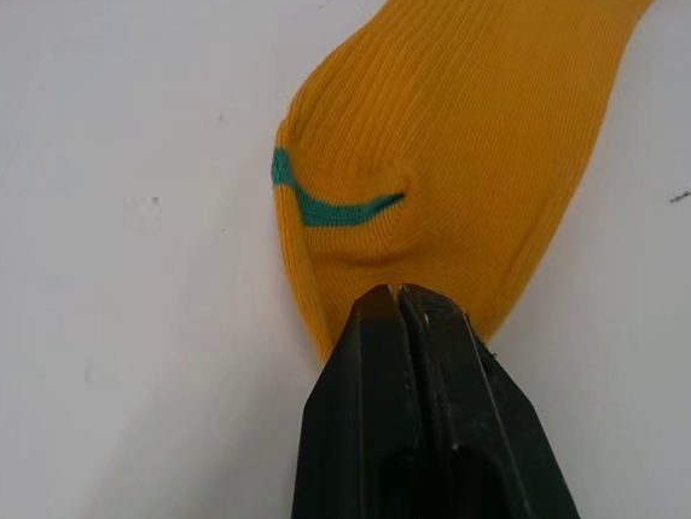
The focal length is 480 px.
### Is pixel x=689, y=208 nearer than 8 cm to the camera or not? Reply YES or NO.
NO

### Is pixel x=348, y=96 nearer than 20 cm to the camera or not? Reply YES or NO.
YES

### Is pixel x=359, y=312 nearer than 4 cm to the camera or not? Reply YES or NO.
NO

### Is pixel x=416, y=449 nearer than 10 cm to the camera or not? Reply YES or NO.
YES

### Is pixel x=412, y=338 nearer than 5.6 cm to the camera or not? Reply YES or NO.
NO

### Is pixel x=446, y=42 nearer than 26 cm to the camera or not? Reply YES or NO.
YES

